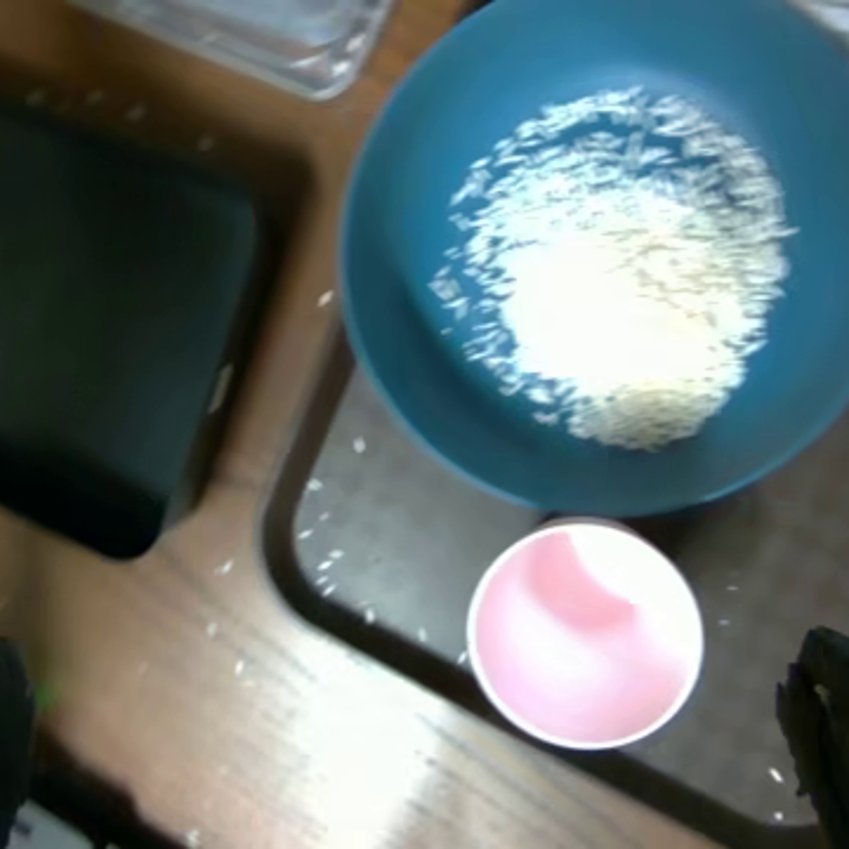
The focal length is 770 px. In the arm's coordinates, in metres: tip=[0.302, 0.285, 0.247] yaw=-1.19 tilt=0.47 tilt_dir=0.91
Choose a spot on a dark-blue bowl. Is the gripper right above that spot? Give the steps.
Dark-blue bowl: at (736, 55)
Where the gripper would land: (532, 500)
Offset right in the image ≈ 0.073 m
Offset up in the image ≈ 0.168 m
Image right, in the arm's axes = (cos(yaw), sin(yaw)) = (cos(-1.19), sin(-1.19)) = (0.372, -0.928)
Image up, in the arm's axes = (-sin(yaw), cos(yaw)) = (0.928, 0.372)
Move = offset right × image right + offset up × image up = 0.073 × (0.372, -0.928) + 0.168 × (0.928, 0.372) = (0.183, -0.005) m
New position = tip + move = (0.302, 0.285) + (0.183, -0.005) = (0.485, 0.280) m
Distance to move = √(0.183² + (-0.005)²) = 0.183 m
Lined up (within 0.02 m)? 0.183 ≥ 0.02, so no
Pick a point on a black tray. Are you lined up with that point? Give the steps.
Black tray: at (3, 305)
Where the gripper would land: (532, 500)
Offset right in the image ≈ -0.283 m
Offset up in the image ≈ 0.086 m
Image right, in the arm's axes = (cos(yaw), sin(yaw)) = (cos(-1.19), sin(-1.19)) = (0.372, -0.928)
Image up, in the arm's axes = (-sin(yaw), cos(yaw)) = (0.928, 0.372)
Move = offset right × image right + offset up × image up = -0.283 × (0.372, -0.928) + 0.086 × (0.928, 0.372) = (-0.025, 0.295) m
New position = tip + move = (0.302, 0.285) + (-0.025, 0.295) = (0.277, 0.580) m
Distance to move = √((-0.025)² + 0.295²) = 0.296 m
Lined up (within 0.02 m)? 0.296 ≥ 0.02, so no
